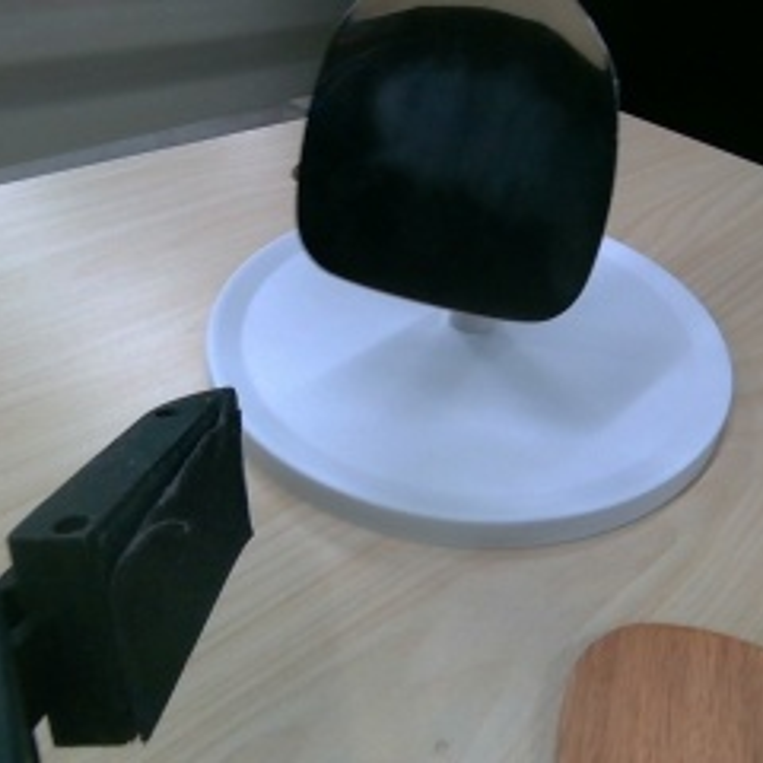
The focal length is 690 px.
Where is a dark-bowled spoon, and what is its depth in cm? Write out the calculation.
Position in the image: (456, 157)
Edges: (300, 160), (615, 160)
Span in pixels = 615 - 300 = 315 px
Actual span ≈ 8.8 cm
Depth = focal length × actual span / span in pixels = 690 × 8.8 / 315 = 19.3 cm
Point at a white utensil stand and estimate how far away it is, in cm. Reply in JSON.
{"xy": [567, 430], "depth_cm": 23.8}
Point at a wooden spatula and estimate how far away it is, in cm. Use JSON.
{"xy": [707, 701], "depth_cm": 17.0}
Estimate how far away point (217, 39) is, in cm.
144.0
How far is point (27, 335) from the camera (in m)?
0.272
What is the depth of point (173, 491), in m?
0.076
